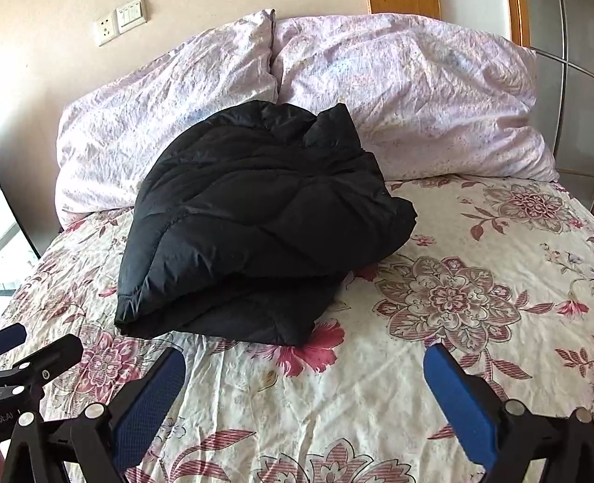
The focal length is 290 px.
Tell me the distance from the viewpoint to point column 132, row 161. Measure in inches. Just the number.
21.5
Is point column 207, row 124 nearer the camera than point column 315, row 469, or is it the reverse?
point column 315, row 469
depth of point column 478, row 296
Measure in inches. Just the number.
10.2
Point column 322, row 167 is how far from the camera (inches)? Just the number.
13.1
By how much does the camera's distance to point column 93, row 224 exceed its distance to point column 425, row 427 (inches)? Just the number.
15.6
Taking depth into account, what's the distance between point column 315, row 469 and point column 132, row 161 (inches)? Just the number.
25.2
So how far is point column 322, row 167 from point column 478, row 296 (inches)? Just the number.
9.0
